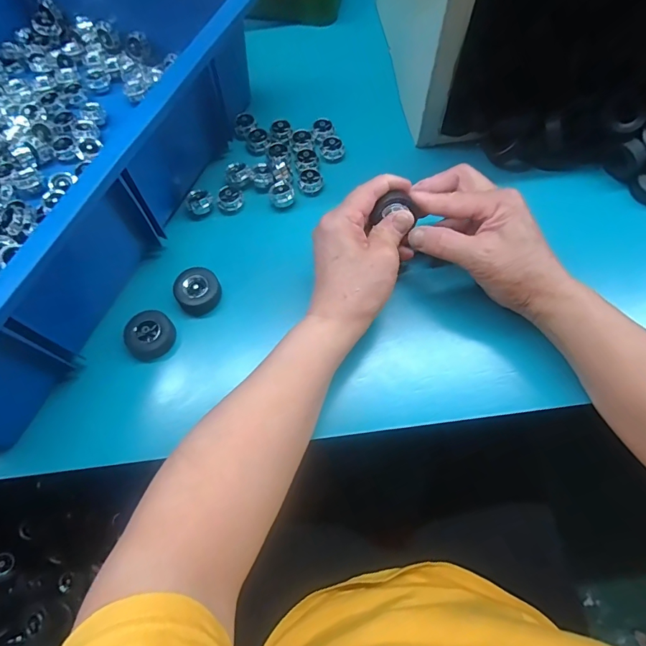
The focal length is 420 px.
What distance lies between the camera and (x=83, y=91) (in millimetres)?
457

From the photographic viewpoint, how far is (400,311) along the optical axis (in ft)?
1.182

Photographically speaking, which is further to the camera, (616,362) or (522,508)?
(522,508)

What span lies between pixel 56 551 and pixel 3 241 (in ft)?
1.168

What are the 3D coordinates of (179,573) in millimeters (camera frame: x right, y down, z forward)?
(-75, 131, 222)

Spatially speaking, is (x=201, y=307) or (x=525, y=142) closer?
(x=201, y=307)

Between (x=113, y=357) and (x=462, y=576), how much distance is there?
0.377 m

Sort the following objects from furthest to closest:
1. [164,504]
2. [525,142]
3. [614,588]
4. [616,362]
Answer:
[614,588] > [525,142] > [616,362] > [164,504]

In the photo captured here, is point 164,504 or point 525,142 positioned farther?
point 525,142

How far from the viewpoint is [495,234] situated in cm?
31.0

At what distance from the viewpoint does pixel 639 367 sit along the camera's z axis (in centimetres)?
28.0

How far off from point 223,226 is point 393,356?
201mm

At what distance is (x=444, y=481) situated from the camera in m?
0.539

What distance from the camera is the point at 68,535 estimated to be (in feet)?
1.620

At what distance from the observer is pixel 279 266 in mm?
389

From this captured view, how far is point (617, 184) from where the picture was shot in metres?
0.407

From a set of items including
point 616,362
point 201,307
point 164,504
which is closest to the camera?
point 164,504

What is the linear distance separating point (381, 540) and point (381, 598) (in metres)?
0.125

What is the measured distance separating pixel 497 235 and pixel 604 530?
3.436 ft

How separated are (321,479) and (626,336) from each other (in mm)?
376

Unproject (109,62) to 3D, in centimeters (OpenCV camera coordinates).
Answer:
(-23.8, -29.1, 47.3)

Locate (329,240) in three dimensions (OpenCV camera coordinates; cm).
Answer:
(0.4, -5.8, 30.2)

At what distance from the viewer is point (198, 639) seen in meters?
0.208
